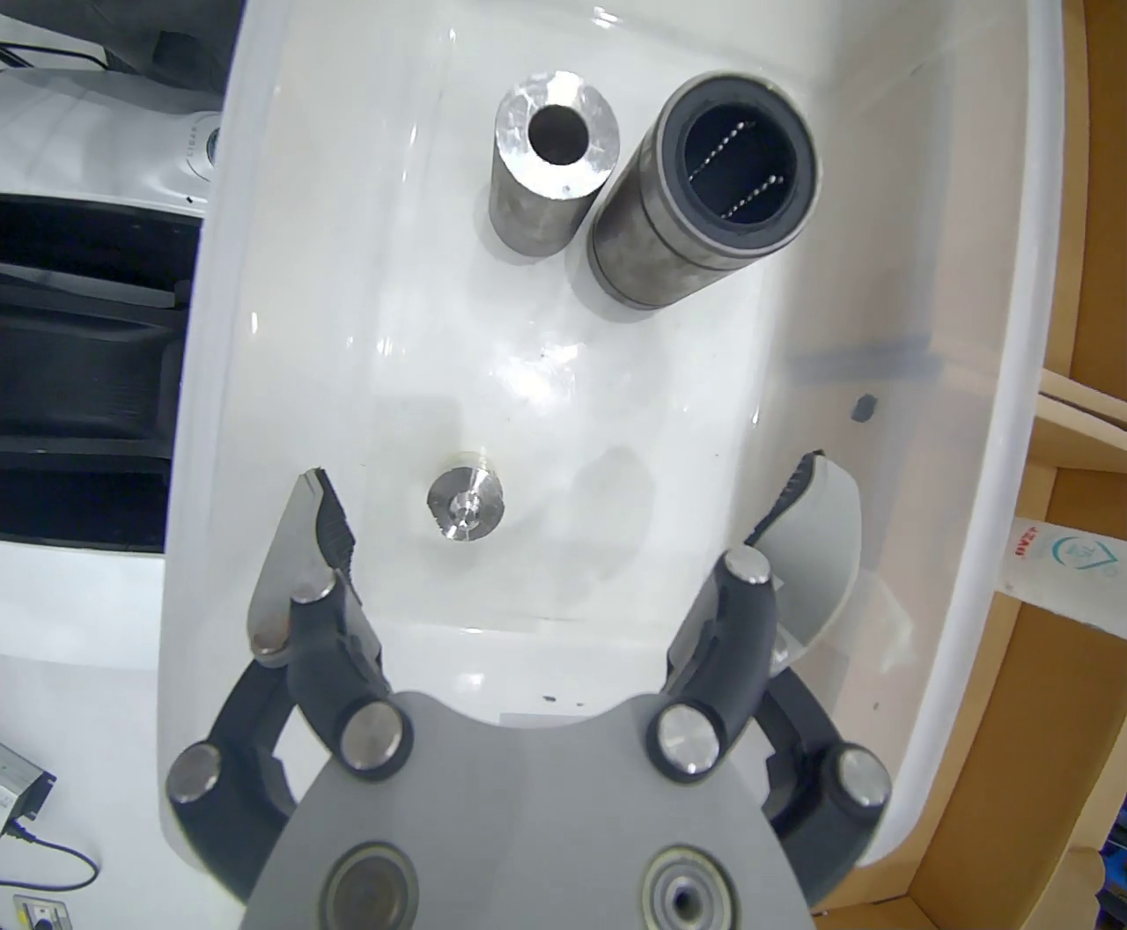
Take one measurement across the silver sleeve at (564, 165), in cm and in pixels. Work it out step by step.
Physical size ≈ 3.7 cm
Endpoints: (492, 160), (613, 169)
Size in the image = √((613 − 492)² + (169 − 160)²) = 121 px
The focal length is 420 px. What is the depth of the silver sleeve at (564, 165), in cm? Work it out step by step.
Distance from the camera = focal length × physical size ÷ size in the image = 420 × 3.7 ÷ 121 = 12.8 cm
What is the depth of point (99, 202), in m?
0.33
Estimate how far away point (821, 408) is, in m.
0.16
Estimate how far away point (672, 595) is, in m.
0.20
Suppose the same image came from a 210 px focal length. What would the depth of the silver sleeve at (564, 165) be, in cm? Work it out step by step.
Distance from the camera = focal length × physical size ÷ size in the image = 210 × 3.7 ÷ 121 = 6.4 cm
